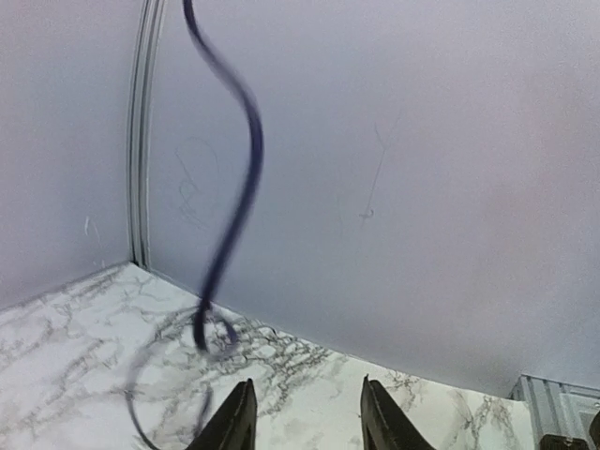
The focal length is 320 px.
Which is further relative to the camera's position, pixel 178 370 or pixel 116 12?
pixel 116 12

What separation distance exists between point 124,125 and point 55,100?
153 mm

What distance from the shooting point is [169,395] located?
282 mm

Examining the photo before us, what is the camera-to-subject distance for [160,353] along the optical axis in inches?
13.39

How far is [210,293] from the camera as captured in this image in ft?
1.811

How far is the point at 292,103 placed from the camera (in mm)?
403

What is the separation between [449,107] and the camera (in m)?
0.321

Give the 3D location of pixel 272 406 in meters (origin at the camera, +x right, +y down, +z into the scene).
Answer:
(-0.035, 0.181, 0.293)

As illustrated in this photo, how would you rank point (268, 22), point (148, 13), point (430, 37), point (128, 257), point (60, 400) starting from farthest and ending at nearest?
1. point (128, 257)
2. point (148, 13)
3. point (268, 22)
4. point (430, 37)
5. point (60, 400)

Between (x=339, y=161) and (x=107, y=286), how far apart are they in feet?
1.399

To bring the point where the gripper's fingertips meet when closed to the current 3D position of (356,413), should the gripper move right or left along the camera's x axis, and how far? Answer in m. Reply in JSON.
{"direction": "right", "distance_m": 0.052}

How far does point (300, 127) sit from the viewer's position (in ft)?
1.337

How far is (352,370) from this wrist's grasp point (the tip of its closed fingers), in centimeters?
29.6

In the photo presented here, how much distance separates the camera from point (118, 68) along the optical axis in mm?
455

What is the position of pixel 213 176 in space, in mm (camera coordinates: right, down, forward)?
(-149, -88, 489)

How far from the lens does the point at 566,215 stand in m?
0.285

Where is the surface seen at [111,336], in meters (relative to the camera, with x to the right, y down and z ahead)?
(-0.257, 0.138, 0.348)

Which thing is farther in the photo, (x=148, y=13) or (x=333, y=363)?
(x=148, y=13)

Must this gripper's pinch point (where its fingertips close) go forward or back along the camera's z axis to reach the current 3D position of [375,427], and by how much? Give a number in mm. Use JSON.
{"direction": "back", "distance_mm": 27}

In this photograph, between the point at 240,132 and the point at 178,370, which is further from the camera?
the point at 240,132

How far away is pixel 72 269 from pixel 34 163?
0.205m

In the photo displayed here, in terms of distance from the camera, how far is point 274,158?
0.435m

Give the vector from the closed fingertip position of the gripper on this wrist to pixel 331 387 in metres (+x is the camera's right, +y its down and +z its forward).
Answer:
(0.028, 0.124, 0.236)

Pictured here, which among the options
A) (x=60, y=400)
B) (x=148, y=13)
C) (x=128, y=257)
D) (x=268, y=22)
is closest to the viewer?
(x=60, y=400)

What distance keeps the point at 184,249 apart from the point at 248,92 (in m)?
0.306

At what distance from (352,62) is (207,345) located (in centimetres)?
40.1

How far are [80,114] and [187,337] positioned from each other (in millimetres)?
405
